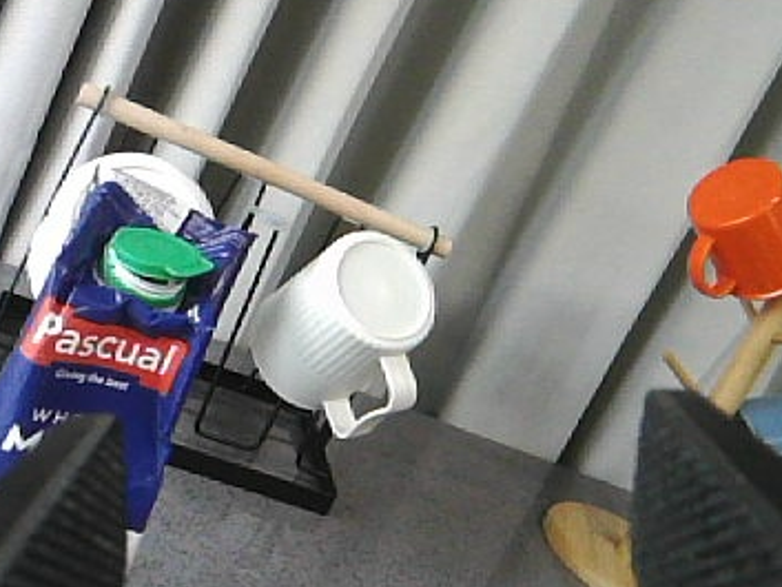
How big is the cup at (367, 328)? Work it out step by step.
Physical size ≈ 11.4 cm
Endpoints: (282, 398), (428, 279)
Size in the image = √((428 - 282)² + (398 - 279)²) = 188 px
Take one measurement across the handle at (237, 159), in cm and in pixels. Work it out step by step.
Physical size ≈ 23.8 cm
Endpoints: (81, 93), (450, 249)
Size in the image = √((450 - 81)² + (249 - 93)²) = 401 px
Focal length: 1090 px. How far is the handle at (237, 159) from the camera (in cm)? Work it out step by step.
Depth = focal length × physical size / size in the image = 1090 × 23.8 / 401 = 64.7 cm
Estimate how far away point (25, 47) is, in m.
0.730
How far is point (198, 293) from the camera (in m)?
0.368
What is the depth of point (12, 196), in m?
0.759
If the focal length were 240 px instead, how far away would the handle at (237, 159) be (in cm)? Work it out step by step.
Depth = focal length × physical size / size in the image = 240 × 23.8 / 401 = 14.2 cm
